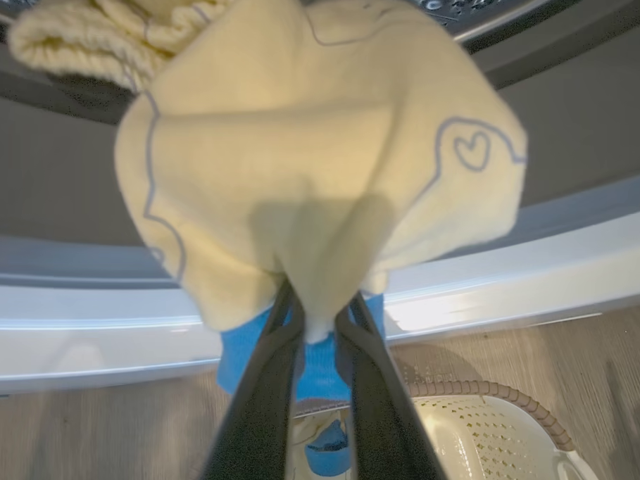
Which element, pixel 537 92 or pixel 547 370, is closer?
pixel 537 92

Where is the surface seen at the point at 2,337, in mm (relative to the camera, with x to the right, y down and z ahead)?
(-136, 42, 143)

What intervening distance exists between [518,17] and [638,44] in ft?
0.121

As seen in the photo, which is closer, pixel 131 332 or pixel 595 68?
pixel 595 68

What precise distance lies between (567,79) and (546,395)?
44.1cm

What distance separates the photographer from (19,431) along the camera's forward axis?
39.8cm

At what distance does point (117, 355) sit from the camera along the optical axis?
17.1cm

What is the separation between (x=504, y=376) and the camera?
41.3cm

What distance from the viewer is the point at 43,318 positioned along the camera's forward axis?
14.3 cm

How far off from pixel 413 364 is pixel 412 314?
27.0cm

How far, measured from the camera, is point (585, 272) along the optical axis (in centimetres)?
15.0

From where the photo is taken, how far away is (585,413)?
40.1 cm

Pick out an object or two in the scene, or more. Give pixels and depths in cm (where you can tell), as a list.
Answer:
- yellow garment (316,150)
- washing machine (84,326): 15.7 cm

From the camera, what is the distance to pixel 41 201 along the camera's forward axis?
97 mm

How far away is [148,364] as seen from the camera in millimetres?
178

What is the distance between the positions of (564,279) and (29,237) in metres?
0.203

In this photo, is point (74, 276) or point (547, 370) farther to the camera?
point (547, 370)

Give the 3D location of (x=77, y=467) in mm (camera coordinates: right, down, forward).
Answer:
(-281, 264, 386)
